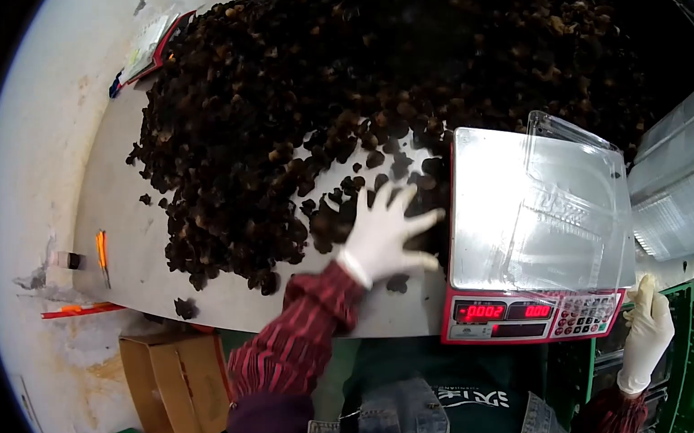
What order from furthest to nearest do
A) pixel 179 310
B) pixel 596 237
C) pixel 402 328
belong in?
pixel 179 310 > pixel 402 328 > pixel 596 237

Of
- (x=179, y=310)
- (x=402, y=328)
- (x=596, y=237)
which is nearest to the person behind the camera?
(x=596, y=237)

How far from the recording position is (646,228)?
27.3 centimetres

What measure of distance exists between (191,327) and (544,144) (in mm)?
1985

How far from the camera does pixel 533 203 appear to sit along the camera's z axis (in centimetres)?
29.7

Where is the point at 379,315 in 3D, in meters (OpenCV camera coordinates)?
(0.048, 0.158, 0.425)

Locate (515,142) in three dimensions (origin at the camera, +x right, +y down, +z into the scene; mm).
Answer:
(232, -108, 328)

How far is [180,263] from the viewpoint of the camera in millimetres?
523

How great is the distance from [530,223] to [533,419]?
9.58 inches

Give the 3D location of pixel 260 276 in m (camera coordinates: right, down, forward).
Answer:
(-0.161, 0.106, 0.481)

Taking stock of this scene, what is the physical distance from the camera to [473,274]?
11.83 inches

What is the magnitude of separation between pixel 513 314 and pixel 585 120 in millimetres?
385

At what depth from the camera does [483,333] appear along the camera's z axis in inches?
13.11

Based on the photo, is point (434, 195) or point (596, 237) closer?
point (596, 237)

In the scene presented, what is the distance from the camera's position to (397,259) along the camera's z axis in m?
0.36

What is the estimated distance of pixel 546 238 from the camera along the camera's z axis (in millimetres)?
284

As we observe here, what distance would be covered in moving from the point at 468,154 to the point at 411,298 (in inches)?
9.23

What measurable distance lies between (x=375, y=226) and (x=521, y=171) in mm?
215

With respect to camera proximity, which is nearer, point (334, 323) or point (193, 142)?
point (334, 323)

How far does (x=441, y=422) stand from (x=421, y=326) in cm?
20.0

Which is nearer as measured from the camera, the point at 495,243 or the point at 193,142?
the point at 495,243

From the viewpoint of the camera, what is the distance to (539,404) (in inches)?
8.21

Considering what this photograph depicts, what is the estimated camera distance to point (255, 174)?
498 millimetres
